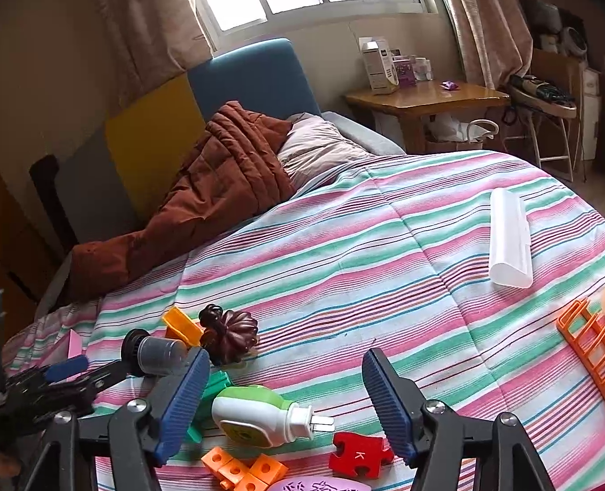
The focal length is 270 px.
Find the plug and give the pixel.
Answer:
(264, 416)

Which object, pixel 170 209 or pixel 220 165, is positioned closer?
pixel 170 209

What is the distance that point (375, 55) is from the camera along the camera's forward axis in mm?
792

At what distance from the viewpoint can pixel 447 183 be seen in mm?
382

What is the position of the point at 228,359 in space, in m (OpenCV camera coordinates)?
(-0.067, 0.103, 0.227)

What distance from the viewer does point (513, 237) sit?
234 mm

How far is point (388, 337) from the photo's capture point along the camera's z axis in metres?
0.229

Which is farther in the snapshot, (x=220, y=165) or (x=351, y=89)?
(x=351, y=89)

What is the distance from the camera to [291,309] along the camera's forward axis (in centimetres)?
28.8

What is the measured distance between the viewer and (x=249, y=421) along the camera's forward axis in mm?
155

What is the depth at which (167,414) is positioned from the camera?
2.55 inches

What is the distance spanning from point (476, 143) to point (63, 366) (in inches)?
44.66

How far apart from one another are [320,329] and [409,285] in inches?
4.01

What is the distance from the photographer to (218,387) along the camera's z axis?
19.9cm

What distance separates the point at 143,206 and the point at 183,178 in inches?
19.63

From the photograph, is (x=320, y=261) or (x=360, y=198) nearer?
(x=320, y=261)

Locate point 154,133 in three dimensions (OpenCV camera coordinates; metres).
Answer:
(-0.508, -0.413, 0.805)

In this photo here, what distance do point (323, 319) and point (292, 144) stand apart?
0.463 metres
